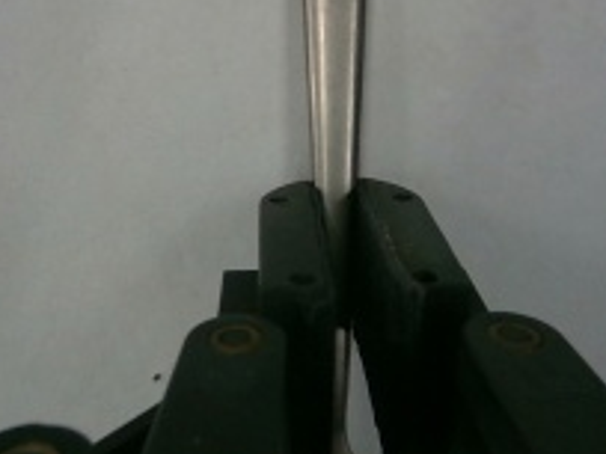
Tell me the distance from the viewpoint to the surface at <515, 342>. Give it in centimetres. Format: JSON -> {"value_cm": 6.7}
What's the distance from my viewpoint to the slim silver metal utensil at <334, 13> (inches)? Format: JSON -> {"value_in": 3.8}
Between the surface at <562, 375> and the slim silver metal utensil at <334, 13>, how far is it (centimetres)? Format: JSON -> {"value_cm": 6.2}
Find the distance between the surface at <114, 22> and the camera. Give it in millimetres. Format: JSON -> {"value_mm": 105}
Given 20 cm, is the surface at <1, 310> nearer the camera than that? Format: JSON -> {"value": true}
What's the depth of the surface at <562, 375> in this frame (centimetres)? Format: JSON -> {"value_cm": 6.2}
